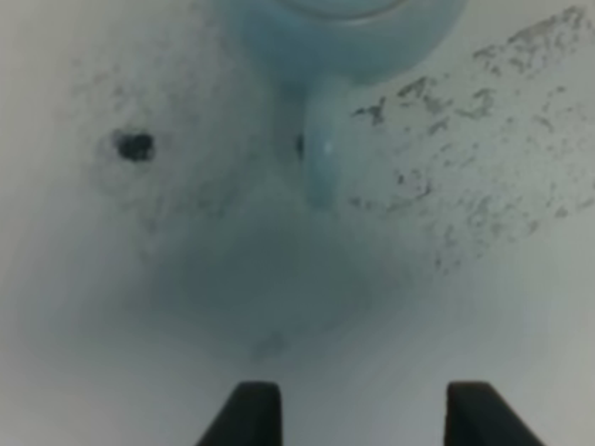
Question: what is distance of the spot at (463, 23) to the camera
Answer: The depth is 26.5 cm.

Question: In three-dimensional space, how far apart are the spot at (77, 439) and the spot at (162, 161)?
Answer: 8.9 cm or so.

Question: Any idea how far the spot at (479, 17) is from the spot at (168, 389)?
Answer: Approximately 15.0 cm.

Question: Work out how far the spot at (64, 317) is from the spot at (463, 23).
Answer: Looks like 15.3 cm.

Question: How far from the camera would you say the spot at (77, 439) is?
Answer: 27.2 cm, roughly.

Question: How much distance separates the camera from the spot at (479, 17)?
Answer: The depth is 26.5 cm.

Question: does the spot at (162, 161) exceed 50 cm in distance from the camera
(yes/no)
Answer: No

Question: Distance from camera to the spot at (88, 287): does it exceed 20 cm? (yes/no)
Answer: Yes

